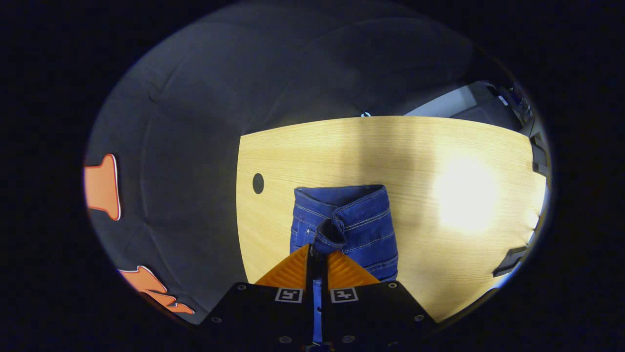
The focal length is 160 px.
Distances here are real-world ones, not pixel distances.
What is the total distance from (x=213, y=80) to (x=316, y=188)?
0.442 m

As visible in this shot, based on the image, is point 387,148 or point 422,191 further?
point 387,148

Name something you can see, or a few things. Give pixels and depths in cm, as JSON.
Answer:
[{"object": "jeans", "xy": [378, 264], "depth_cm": 15.9}]

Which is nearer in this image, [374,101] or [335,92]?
[335,92]

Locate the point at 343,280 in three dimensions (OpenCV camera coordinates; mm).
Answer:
(19, 72, 78)

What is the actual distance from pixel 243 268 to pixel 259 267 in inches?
6.68

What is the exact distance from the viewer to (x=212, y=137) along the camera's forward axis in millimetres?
383

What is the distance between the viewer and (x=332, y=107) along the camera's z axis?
603mm

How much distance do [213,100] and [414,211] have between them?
0.552 meters

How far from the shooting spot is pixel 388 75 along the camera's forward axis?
50.5 cm

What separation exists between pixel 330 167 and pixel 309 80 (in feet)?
1.400

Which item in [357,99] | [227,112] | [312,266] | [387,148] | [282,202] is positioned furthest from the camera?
[357,99]

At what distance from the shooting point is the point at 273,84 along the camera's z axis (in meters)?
0.402

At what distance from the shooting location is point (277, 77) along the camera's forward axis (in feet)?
1.268

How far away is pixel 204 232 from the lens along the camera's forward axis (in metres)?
0.377

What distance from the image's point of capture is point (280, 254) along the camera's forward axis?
0.346m

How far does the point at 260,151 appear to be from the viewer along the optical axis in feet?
1.284

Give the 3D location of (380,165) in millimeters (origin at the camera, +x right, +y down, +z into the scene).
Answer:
(93, -23, 202)
